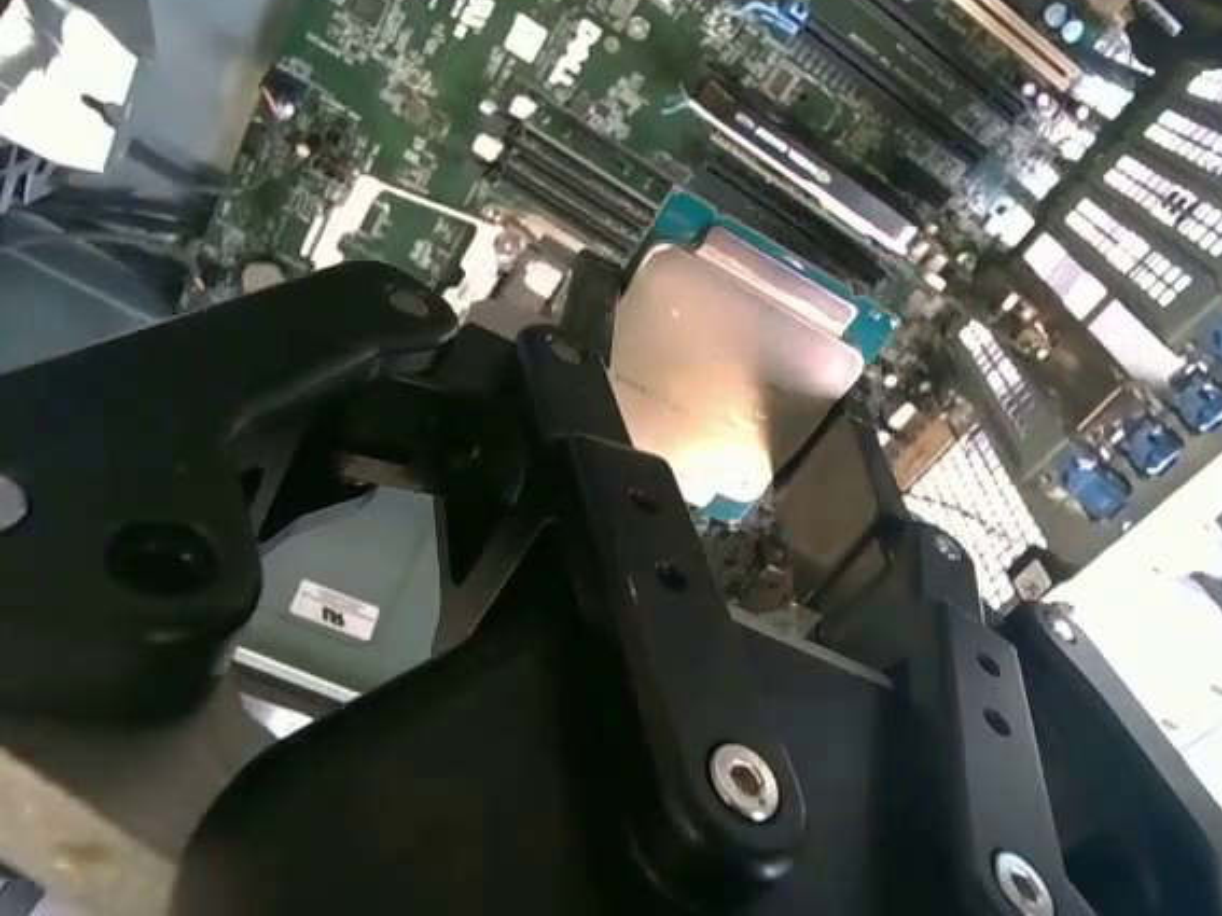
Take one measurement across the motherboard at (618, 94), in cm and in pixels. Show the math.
True size ~ 31.0 cm
Opposite edges: (263, 91), (1080, 99)
Apparent size = sqrt((1080 - 263)**2 + (99 - 91)**2) = 817 px
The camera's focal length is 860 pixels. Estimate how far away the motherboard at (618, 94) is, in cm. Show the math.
Depth = focal length * true size / apparent size = 860 * 31.0 / 817 = 32.6 cm
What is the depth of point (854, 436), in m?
0.141
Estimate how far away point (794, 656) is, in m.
0.087
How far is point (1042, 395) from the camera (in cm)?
30.1
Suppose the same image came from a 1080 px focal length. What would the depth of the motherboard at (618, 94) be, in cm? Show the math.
Depth = focal length * true size / apparent size = 1080 * 31.0 / 817 = 41.0 cm
